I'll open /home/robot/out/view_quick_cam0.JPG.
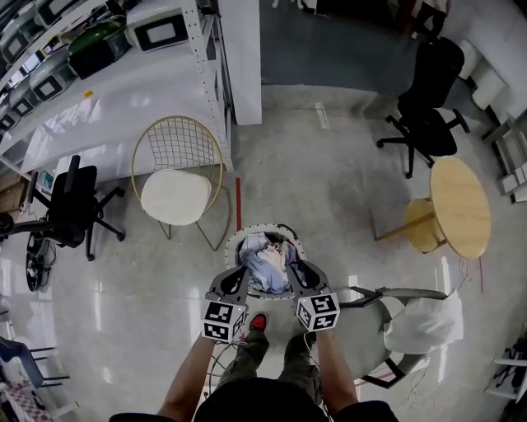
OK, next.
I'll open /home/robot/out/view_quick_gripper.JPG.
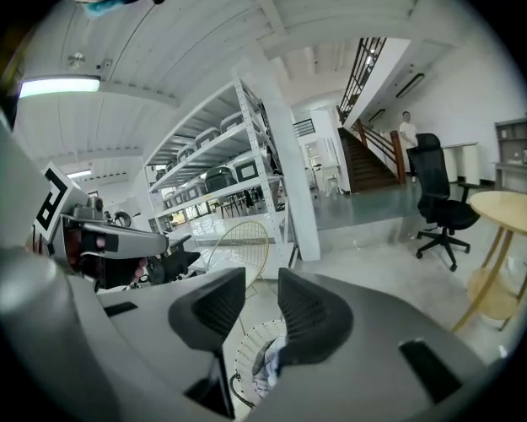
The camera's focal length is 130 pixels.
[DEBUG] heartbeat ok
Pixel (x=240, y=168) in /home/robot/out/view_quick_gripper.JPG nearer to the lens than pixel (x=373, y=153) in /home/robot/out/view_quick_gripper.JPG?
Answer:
yes
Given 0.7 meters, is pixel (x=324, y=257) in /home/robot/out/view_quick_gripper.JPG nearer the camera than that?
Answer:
no
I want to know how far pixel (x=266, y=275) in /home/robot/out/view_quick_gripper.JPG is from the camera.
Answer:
1.13 meters
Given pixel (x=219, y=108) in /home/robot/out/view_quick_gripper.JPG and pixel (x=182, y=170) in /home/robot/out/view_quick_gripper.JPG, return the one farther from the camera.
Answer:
pixel (x=182, y=170) in /home/robot/out/view_quick_gripper.JPG
